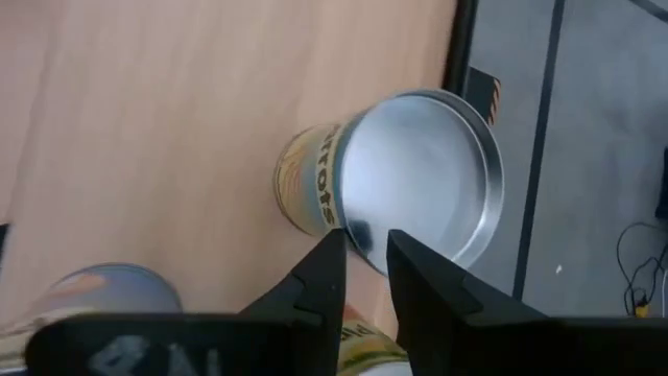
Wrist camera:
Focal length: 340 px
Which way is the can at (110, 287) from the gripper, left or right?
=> Left
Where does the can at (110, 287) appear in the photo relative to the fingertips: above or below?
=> Below
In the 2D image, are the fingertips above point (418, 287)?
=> Yes
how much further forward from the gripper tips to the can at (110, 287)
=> 2 cm
